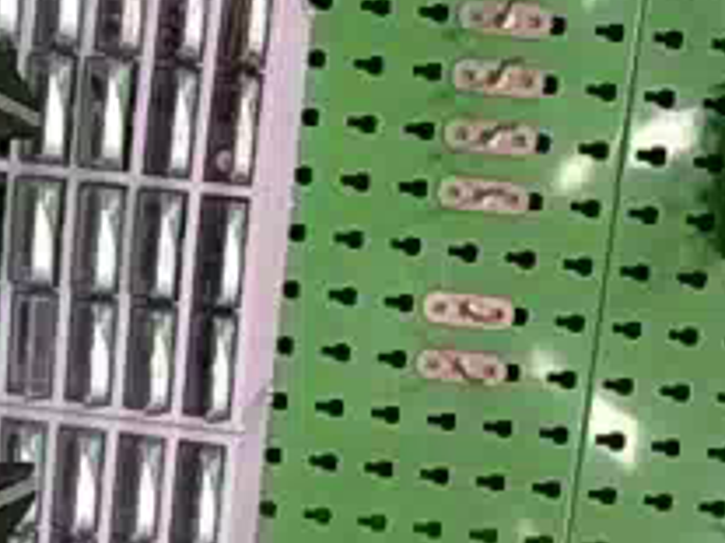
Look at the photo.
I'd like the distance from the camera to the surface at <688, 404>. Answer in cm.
72.4
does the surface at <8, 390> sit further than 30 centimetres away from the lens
Yes.
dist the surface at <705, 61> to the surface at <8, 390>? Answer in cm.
67.2
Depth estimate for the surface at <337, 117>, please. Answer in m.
0.727
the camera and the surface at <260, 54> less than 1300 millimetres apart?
Yes.
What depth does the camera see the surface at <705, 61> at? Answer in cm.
71.3
